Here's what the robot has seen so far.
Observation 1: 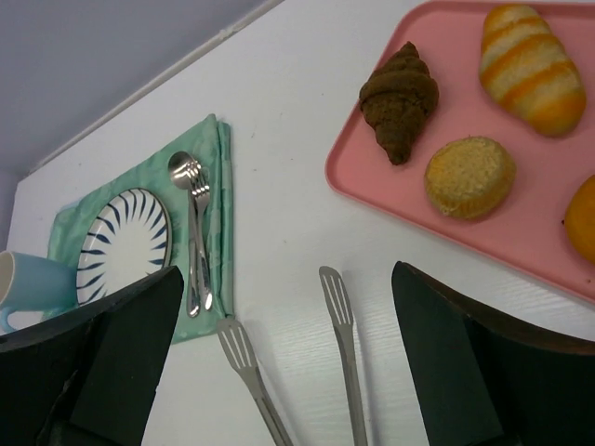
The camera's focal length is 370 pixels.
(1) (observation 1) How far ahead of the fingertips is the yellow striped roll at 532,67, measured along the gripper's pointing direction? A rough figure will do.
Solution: Around 18 cm forward.
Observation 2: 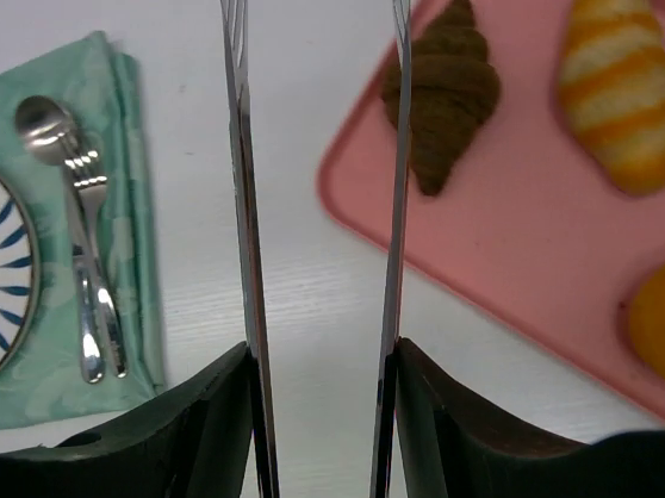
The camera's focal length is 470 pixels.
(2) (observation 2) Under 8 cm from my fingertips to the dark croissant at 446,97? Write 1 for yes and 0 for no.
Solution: 0
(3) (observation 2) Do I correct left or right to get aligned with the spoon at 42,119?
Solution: The answer is left.
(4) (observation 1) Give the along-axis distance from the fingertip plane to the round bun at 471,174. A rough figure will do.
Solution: About 12 cm along the axis.
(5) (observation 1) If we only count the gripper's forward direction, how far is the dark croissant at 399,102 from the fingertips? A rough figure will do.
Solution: Roughly 20 cm.
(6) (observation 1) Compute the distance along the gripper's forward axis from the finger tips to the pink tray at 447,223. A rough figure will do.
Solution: Around 12 cm forward.
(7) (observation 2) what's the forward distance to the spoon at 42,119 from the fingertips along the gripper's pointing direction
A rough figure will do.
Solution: I'd say 24 cm.
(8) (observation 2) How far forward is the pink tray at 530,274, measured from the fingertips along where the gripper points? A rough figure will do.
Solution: Around 11 cm to go.
